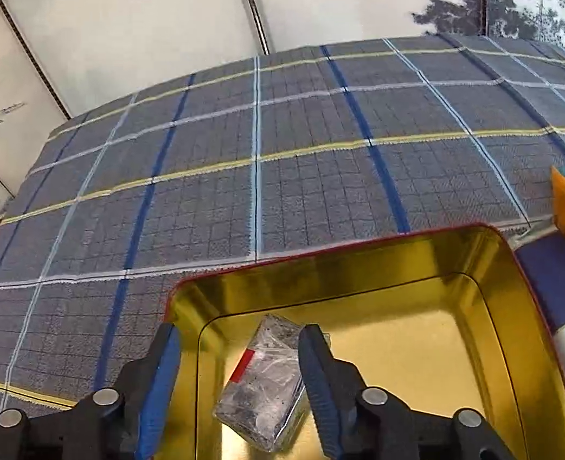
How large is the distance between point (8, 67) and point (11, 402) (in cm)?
78.8

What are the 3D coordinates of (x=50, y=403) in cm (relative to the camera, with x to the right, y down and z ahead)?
(-16.1, 12.3, 17.0)

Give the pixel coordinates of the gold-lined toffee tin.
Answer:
(528,367)

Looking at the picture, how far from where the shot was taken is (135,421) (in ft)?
0.210

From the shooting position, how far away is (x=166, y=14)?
1.733 feet

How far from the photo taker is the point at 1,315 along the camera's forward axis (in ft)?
0.759

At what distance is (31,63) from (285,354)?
2.699ft

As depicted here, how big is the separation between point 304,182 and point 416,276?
0.122 m

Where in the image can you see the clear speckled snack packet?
(265, 386)

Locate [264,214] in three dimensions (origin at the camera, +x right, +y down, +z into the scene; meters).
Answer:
(-0.013, -0.012, 0.251)

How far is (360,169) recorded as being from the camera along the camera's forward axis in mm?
266

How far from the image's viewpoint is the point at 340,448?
6.4 centimetres

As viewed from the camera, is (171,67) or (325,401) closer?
(325,401)

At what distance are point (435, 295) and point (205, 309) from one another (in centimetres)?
13.6

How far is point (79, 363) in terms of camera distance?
190 mm

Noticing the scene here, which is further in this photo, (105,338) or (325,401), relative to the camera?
(105,338)

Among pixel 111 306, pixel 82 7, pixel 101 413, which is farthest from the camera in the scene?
pixel 82 7

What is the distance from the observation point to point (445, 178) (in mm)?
243

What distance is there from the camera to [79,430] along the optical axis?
0.054 m
